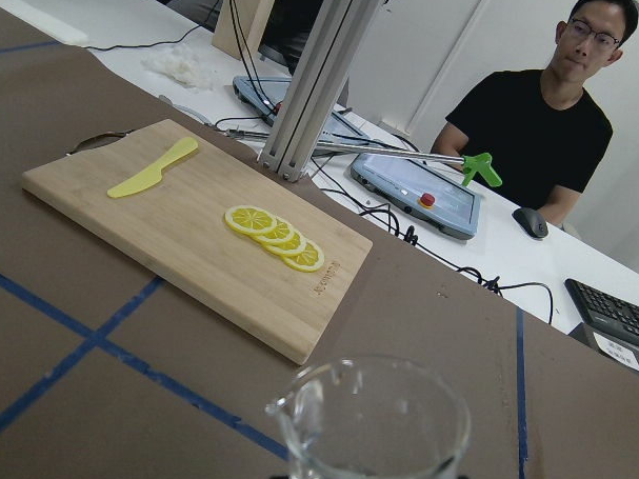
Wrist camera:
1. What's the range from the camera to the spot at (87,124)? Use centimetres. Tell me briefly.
Looks like 61.6 centimetres.
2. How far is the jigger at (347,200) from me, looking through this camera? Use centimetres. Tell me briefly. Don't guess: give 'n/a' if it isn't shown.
n/a
